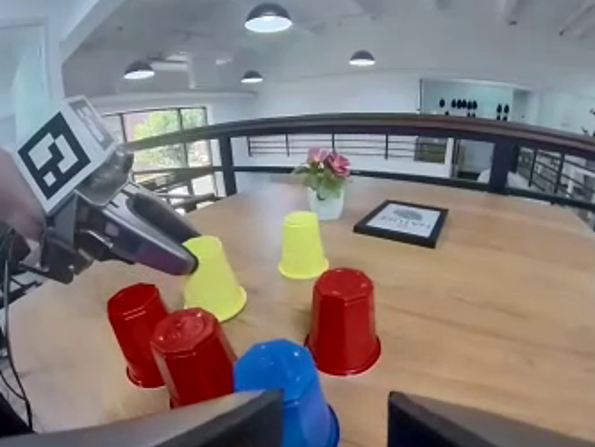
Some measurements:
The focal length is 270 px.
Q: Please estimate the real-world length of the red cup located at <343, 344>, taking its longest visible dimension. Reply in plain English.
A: Somewhere around 3.7 inches.
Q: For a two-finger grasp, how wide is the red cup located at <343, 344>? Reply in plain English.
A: It measures about 2.1 inches.
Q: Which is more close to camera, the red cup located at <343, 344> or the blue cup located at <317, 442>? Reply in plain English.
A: Should be the blue cup.
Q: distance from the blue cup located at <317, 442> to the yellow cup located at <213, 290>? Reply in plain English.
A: I get 7.2 inches.
